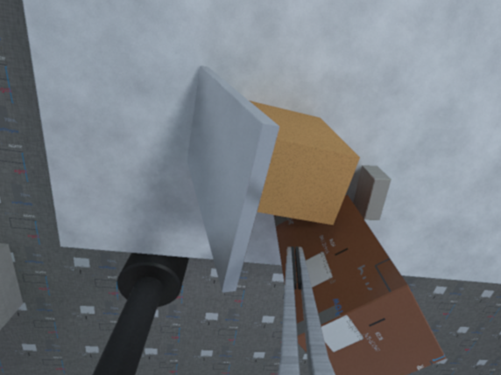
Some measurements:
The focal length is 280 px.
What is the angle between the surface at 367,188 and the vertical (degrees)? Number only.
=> 1
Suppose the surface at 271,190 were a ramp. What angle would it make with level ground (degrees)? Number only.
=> 0
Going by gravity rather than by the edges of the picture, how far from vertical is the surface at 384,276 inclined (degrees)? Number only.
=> 0
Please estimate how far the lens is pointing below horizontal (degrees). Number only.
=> 63
